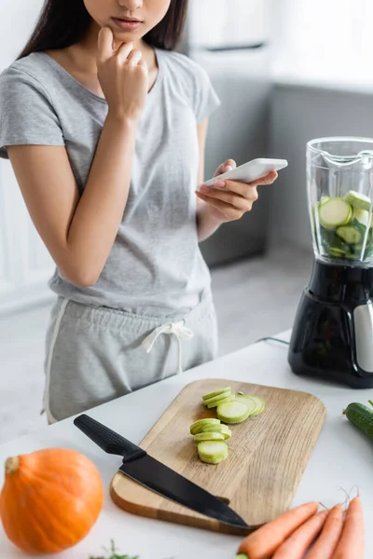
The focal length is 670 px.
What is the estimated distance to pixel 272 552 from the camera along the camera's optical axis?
2.21ft

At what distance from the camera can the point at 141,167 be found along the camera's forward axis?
3.67 ft

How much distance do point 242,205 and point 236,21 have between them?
2543 mm

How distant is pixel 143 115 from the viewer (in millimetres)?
1134

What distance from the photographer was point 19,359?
2.60 meters

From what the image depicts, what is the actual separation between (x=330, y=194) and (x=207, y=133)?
2.30 m

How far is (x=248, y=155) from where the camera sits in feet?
11.8

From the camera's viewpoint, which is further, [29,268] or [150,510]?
[29,268]

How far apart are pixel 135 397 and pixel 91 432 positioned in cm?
16

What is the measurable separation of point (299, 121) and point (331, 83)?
271 mm

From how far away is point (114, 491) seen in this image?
2.49ft

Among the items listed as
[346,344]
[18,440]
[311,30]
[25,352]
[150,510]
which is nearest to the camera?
[150,510]

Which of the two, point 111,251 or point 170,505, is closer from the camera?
point 170,505

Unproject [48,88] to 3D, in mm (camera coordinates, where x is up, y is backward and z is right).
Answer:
(289, -1006, -209)

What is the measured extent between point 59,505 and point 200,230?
0.68m

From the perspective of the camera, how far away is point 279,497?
2.48ft

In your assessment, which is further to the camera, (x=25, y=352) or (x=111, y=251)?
(x=25, y=352)

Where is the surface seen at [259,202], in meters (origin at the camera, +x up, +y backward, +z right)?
(0.43, -3.69, 0.41)

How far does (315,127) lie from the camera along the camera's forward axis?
3477 millimetres

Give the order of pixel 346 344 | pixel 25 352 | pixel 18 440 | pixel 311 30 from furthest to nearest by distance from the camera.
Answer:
pixel 311 30 > pixel 25 352 > pixel 346 344 > pixel 18 440

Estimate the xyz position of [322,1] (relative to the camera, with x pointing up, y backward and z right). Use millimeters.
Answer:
(1429, -3422, 697)

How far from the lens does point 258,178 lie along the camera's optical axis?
101 cm

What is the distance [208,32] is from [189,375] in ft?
8.20
